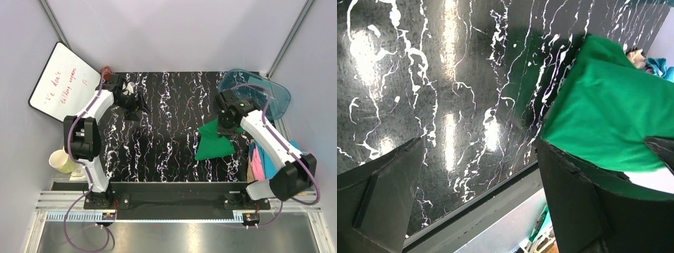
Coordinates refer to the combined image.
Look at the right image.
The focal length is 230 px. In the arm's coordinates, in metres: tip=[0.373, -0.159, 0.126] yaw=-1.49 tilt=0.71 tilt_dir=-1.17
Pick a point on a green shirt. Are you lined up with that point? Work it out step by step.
Green shirt: pixel (608, 116)
Spot straight below the gripper: (405, 73)
Offset right in the picture ≈ 0.274 m
Offset up in the picture ≈ -0.124 m
Picture right, in the arm's axes = (cos(yaw), sin(yaw)) = (cos(-1.49), sin(-1.49)) = (0.081, -0.997)
Picture up, in the arm's axes = (-sin(yaw), cos(yaw)) = (0.997, 0.081)
Move = offset right * picture right + offset up * picture up = 0.274 * (0.081, -0.997) + (-0.124) * (0.997, 0.081) = (-0.101, -0.283) m
Goal = tip + move = (0.373, -0.159) + (-0.101, -0.283) = (0.272, -0.442) m
Length of the move = sqrt((-0.101)^2 + (-0.283)^2) = 0.300 m
Lined up (within 0.02 m)? 0.300 >= 0.02, so no
